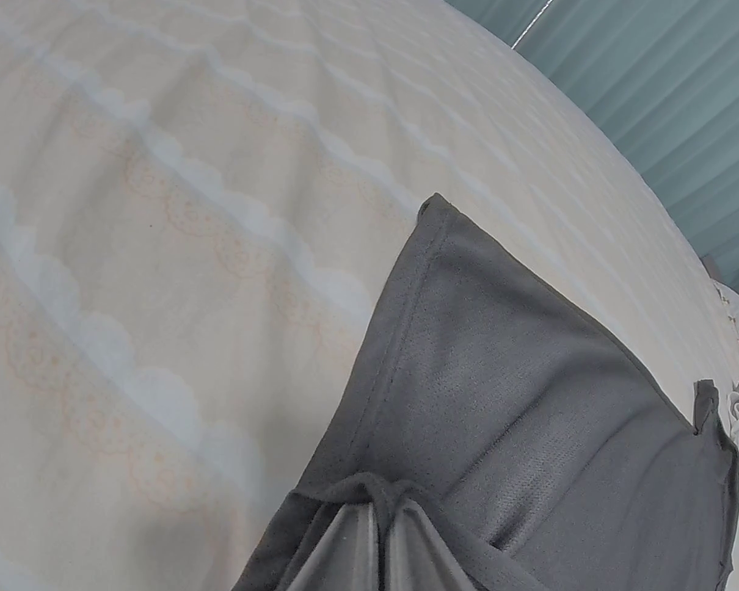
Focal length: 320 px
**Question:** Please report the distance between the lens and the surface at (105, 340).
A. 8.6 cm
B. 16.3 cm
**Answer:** A

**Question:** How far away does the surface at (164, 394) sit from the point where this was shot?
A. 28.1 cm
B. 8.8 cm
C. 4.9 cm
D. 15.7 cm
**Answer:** B

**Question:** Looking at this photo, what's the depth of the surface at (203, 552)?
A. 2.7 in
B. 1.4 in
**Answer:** A

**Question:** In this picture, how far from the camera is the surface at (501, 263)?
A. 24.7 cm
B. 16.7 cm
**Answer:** B

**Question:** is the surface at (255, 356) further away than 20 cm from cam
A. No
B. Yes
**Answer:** A

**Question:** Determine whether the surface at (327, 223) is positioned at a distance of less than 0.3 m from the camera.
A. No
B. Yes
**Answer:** B

